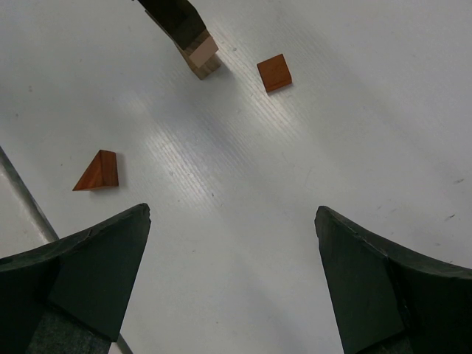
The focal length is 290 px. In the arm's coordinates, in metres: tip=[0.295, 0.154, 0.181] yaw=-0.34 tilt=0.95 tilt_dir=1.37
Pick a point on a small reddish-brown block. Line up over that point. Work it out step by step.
Small reddish-brown block: pixel (274, 71)
Going straight down, the gripper lands at: (269, 201)
Gap right in the picture ≈ 0.009 m
Gap up in the picture ≈ 0.138 m
Picture right, in the arm's axes = (cos(yaw), sin(yaw)) = (cos(-0.34), sin(-0.34)) = (0.943, -0.333)
Picture up, in the arm's axes = (-sin(yaw), cos(yaw)) = (0.333, 0.943)
Move = gap right × picture right + gap up × picture up = 0.009 × (0.943, -0.333) + 0.138 × (0.333, 0.943) = (0.054, 0.127) m
Goal = tip + move = (0.295, 0.154) + (0.054, 0.127) = (0.349, 0.281) m
Distance to move = √(0.054² + 0.127²) = 0.138 m
Lined up already (within 0.02 m)? 0.138 ≥ 0.02, so no
